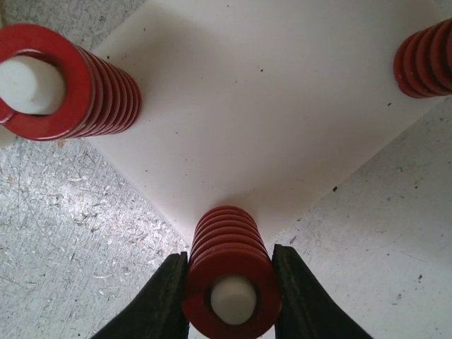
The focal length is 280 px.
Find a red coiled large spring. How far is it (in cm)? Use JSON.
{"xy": [101, 105], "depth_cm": 9.1}
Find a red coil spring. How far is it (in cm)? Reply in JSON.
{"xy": [228, 247], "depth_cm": 8.2}
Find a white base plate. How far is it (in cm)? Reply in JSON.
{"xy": [272, 97], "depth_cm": 13.8}
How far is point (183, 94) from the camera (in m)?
0.137
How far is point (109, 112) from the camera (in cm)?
10.3
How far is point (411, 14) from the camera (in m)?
0.138
